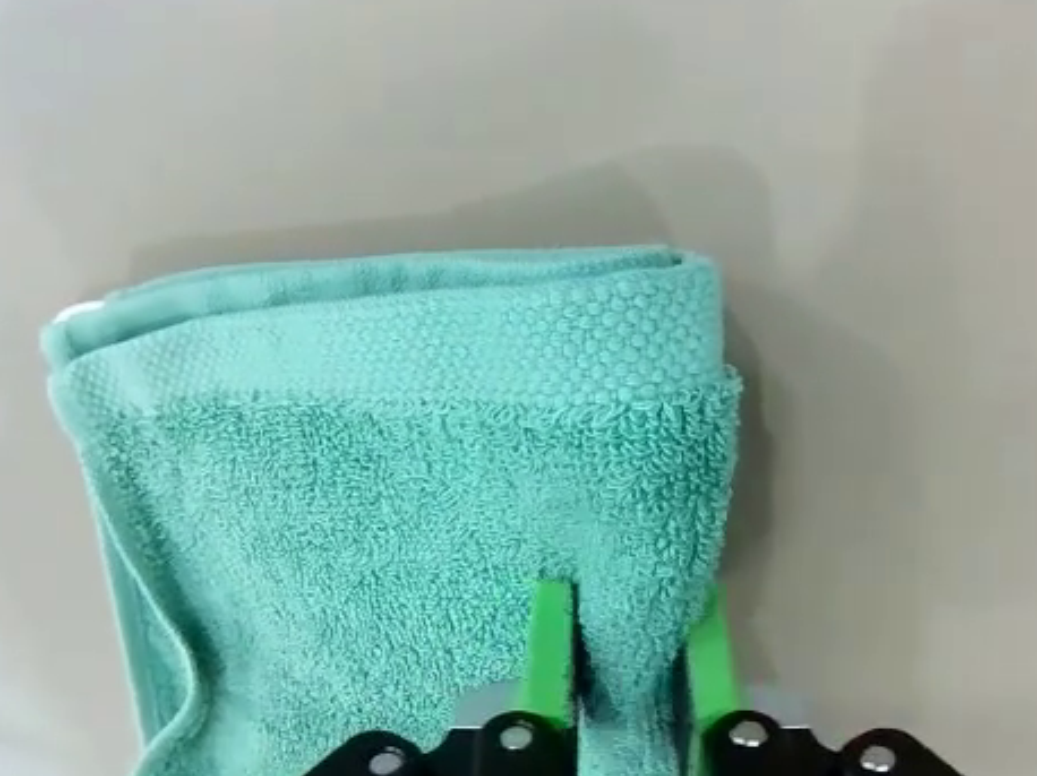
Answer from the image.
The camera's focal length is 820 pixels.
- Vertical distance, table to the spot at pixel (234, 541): 2.8 centimeters
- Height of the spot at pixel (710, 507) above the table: 3.3 centimeters
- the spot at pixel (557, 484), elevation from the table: 3.2 centimeters
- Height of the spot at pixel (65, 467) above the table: 0.0 centimeters
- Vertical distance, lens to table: 15.4 centimeters
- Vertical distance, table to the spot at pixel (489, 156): 0.0 centimeters
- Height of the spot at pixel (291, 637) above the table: 2.7 centimeters
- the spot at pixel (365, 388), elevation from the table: 2.9 centimeters
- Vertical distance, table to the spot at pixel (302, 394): 2.8 centimeters
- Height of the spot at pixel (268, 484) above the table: 2.8 centimeters
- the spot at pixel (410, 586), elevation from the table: 2.6 centimeters
